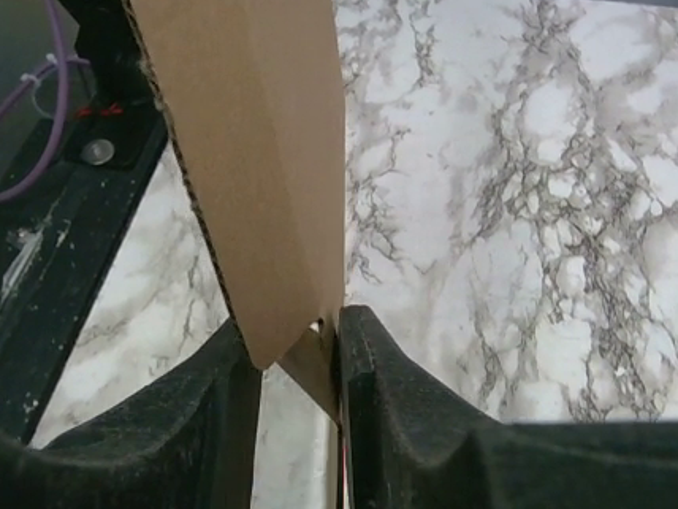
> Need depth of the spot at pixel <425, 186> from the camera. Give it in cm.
Around 54.9 cm
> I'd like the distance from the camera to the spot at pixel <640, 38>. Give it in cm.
Around 66.4 cm
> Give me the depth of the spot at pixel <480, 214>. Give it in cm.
Around 53.2 cm
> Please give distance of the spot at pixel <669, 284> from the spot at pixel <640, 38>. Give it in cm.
Around 31.3 cm
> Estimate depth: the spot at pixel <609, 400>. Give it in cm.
Around 44.1 cm
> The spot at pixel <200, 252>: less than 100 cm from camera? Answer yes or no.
Yes
